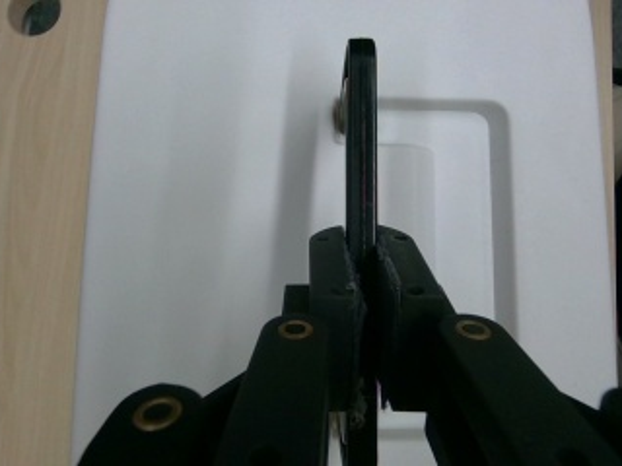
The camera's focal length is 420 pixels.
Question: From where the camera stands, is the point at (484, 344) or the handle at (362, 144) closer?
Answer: the point at (484, 344)

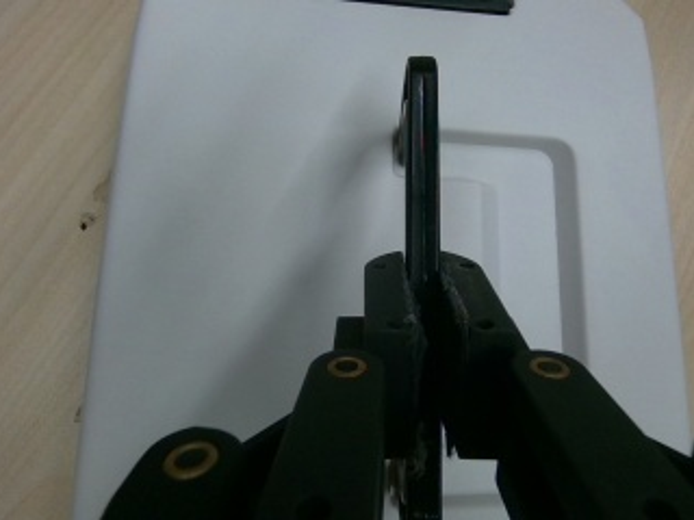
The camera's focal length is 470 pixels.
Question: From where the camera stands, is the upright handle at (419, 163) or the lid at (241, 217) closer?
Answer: the upright handle

